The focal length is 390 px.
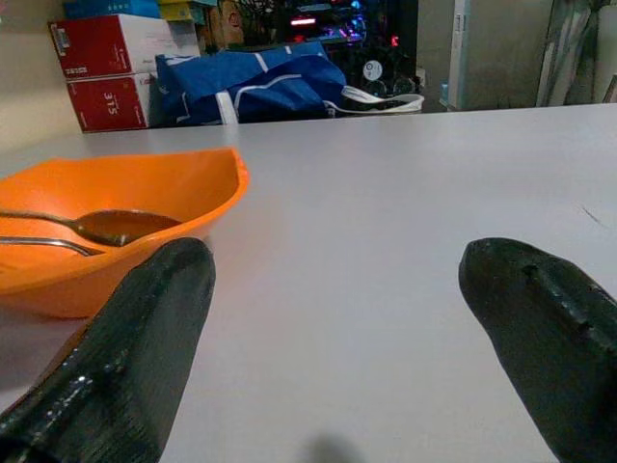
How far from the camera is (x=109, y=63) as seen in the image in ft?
2.461

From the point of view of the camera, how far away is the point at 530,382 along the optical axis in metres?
0.077

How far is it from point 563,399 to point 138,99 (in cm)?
84.6

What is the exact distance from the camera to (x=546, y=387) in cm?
7.2

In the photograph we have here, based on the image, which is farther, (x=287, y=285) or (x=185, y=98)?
(x=185, y=98)

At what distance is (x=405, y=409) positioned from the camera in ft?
0.455

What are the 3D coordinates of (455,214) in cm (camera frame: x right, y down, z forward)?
(10.7, -0.8, 28.3)

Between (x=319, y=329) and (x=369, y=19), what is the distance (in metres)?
1.132

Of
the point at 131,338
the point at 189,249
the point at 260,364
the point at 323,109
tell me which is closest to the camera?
the point at 131,338

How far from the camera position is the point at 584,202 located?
0.938 ft

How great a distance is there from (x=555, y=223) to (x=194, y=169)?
0.250 metres

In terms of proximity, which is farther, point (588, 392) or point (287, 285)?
point (287, 285)

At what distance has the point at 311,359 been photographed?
16.6cm

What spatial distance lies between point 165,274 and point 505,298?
6.9cm

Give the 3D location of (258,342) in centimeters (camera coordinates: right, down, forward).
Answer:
(-2.3, 5.4, 17.8)

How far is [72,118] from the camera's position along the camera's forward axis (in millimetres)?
794

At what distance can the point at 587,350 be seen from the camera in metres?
0.060

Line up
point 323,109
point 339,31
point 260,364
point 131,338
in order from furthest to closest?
point 339,31 > point 323,109 > point 260,364 > point 131,338

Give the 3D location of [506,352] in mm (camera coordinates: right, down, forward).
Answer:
(43, 28, 85)

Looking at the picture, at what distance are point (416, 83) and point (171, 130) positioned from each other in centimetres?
61.7

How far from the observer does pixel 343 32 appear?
1125mm

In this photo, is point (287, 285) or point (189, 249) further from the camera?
point (287, 285)
